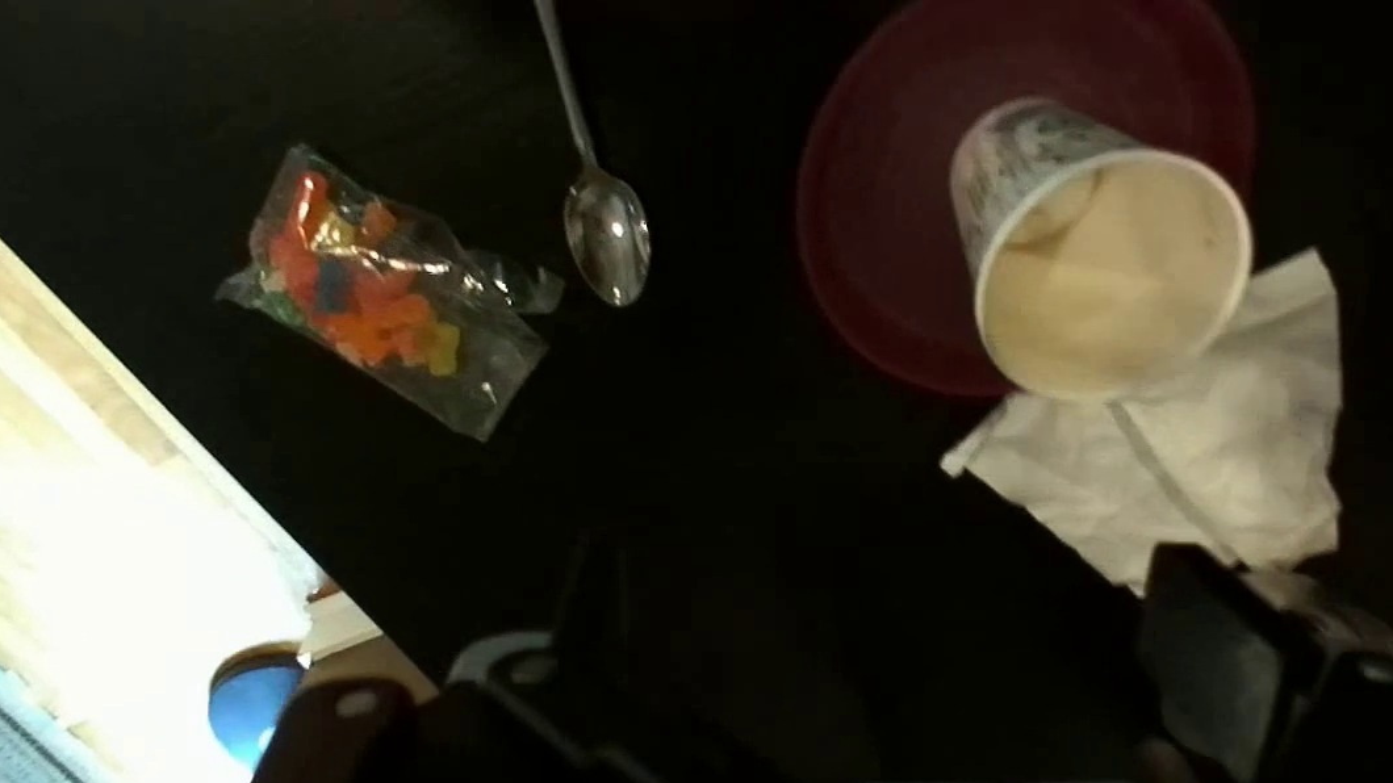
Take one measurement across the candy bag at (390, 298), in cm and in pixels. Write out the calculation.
Real size ≈ 8.1 cm
Edges: (356, 365), (434, 216)
Size in the image = √((434 − 356)² + (365 − 216)²) = 168 px
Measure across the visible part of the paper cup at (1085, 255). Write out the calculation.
Real size ≈ 8.6 cm
Edges: (1031, 390), (1132, 140)
Size in the image = √((1132 − 1031)² + (390 − 140)²) = 270 px
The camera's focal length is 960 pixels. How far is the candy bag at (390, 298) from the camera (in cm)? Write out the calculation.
Depth = focal length × real size ÷ size in the image = 960 × 8.1 ÷ 168 = 46.3 cm
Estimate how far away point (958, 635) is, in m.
0.566
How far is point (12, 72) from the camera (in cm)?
39.0
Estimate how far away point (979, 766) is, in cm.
63.3
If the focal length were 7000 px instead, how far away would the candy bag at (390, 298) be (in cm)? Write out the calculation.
Depth = focal length × real size ÷ size in the image = 7000 × 8.1 ÷ 168 = 337.5 cm
